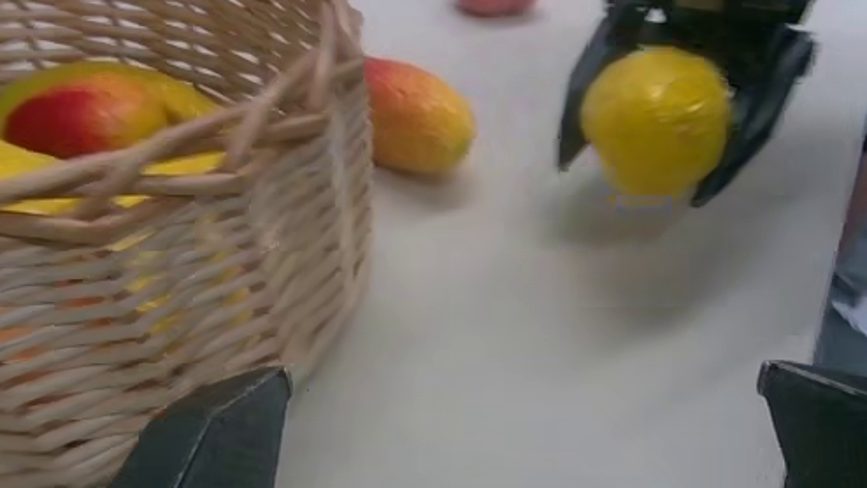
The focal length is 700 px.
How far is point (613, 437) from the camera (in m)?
0.241
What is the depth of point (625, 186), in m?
0.263
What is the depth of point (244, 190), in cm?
16.4
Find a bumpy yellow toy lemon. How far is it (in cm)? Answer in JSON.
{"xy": [655, 114], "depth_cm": 24.1}
